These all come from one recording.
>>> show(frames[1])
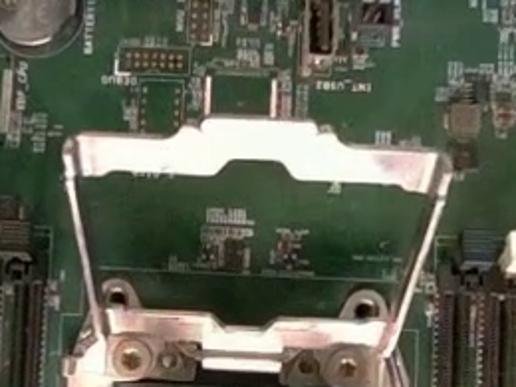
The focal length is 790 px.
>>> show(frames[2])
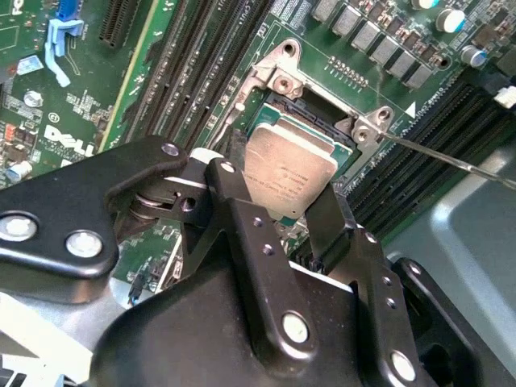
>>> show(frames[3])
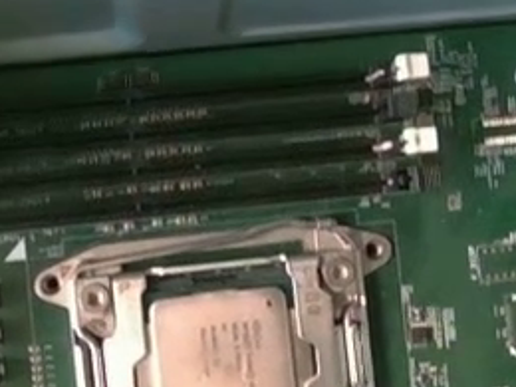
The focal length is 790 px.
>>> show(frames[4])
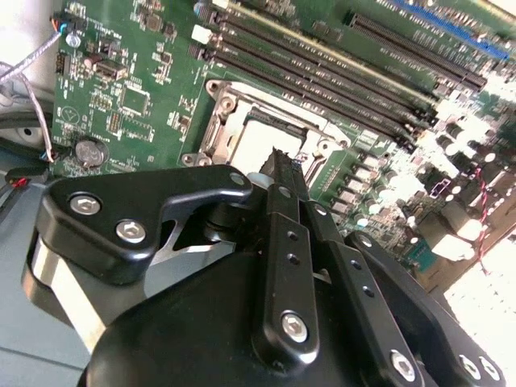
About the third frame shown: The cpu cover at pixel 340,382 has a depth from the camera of 222 mm.
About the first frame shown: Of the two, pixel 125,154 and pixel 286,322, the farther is pixel 286,322.
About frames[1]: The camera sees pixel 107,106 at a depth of 180 mm.
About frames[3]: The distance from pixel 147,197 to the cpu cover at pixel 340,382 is 75 mm.
